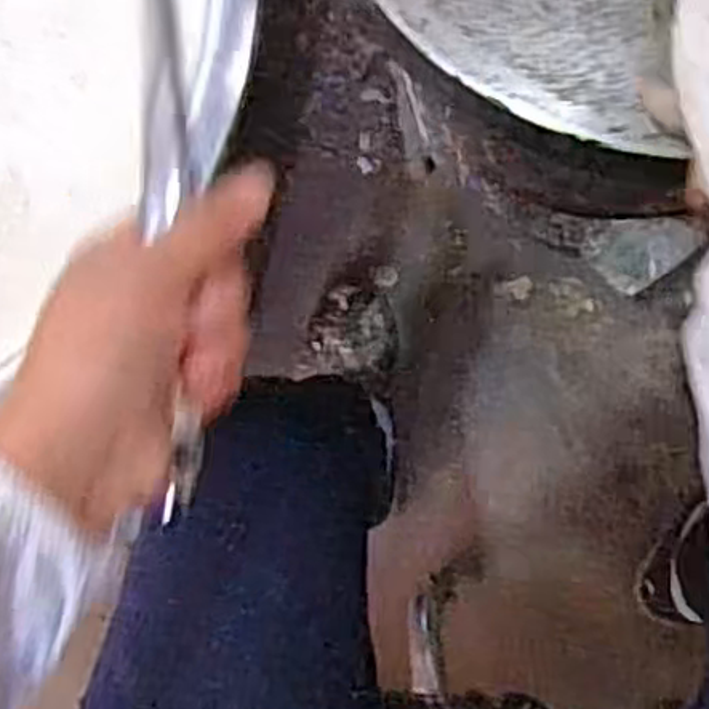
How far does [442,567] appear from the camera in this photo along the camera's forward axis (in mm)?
1122

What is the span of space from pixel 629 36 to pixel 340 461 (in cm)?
32.2

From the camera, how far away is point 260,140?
1194mm

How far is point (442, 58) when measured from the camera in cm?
47.9

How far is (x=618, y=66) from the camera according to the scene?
1.520 feet

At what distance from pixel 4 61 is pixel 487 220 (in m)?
0.583

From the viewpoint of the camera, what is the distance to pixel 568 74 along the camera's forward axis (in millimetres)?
467

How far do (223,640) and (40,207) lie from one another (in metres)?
0.333

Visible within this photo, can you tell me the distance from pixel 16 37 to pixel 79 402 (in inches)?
19.64

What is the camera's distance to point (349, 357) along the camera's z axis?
1.117 metres

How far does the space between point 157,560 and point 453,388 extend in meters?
0.618

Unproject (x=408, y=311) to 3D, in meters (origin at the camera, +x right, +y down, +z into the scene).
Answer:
(0.062, -0.050, 1.157)

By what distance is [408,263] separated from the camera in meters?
1.162

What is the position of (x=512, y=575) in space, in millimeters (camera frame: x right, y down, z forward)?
(171, 235, 1132)

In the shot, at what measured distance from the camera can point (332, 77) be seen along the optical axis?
120.1 centimetres

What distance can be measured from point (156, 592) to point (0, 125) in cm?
36.3

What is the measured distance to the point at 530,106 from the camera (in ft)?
1.541

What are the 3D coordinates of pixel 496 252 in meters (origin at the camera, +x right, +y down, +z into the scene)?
(0.162, -0.118, 1.167)
